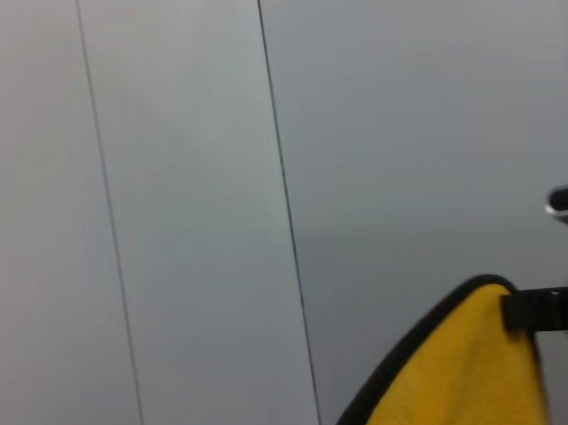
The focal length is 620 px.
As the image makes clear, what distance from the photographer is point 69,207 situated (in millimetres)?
506

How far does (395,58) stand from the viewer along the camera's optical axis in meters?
0.78

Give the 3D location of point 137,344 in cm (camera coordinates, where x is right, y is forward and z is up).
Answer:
(-13.1, 55.7, -11.9)

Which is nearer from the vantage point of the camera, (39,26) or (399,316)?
(39,26)

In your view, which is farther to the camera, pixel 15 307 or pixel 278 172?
pixel 278 172

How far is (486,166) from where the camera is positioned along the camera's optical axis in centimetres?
76.4

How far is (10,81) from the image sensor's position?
472mm

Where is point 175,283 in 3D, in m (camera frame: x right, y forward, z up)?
(-0.108, 0.618, -0.071)

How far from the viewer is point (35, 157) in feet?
1.58

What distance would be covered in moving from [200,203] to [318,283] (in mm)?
253

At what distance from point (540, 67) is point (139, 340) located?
0.53 meters

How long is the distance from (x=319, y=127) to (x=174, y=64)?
0.764 ft

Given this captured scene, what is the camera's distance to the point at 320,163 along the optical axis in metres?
0.83

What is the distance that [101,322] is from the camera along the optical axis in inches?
20.45

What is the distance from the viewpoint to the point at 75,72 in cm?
53.6

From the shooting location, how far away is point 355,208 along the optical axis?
825 mm

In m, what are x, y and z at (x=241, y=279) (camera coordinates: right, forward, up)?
(-0.050, 0.728, -0.079)

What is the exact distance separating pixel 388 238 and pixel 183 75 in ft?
1.11

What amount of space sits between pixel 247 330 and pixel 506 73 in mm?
425

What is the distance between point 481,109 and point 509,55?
0.220 ft
